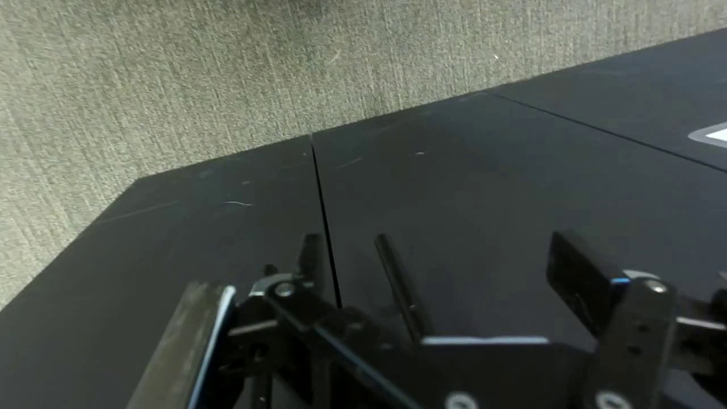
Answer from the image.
Between pixel (70,59) and pixel (488,126), the one lying at greater depth is pixel (70,59).
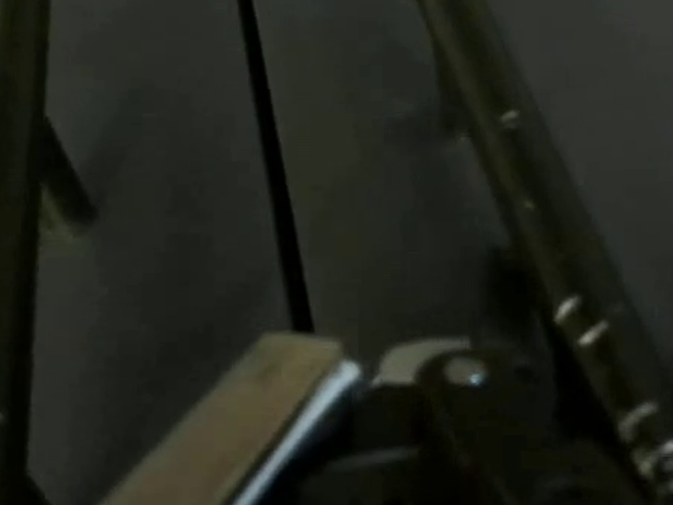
Between pixel (226,475) and pixel (12,140), the one lying at greater depth is pixel (12,140).
